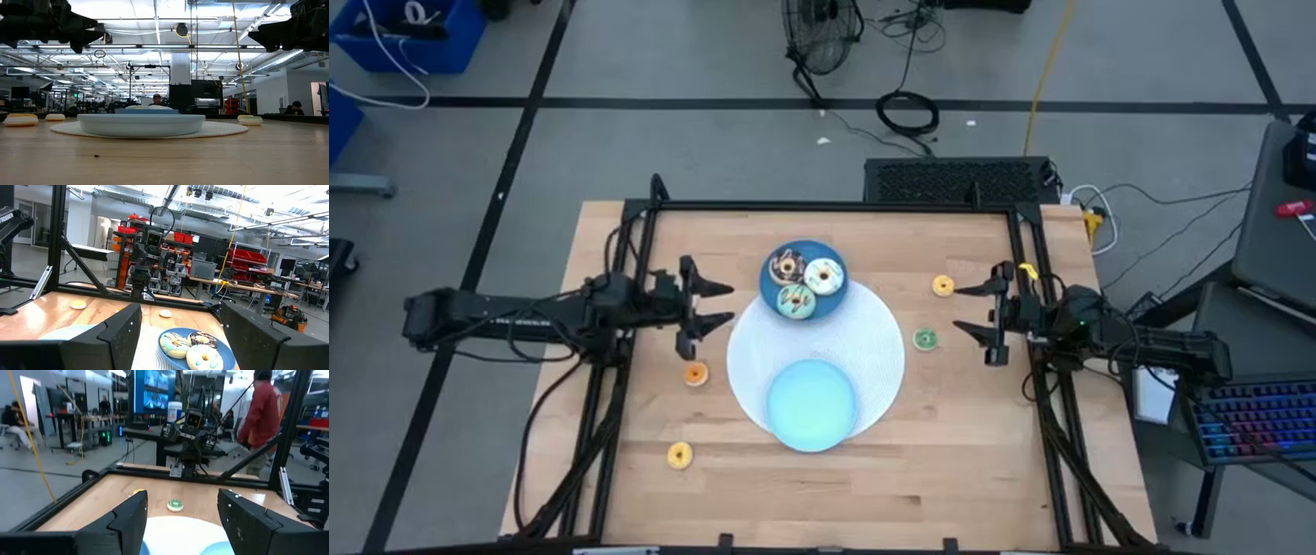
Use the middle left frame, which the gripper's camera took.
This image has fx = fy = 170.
Q: How far above or below the gripper's pointing line does the white-frosted donut at (202, 357) sit in the in-hand camera?
A: 242 mm down.
Q: How far is the white-frosted donut at (202, 357) in front of your fingers, counting only the gripper's forward direction?
A: About 191 mm.
Q: Left or right: where is the white-frosted donut at (202, 357) relative to the jaws?
A: Right.
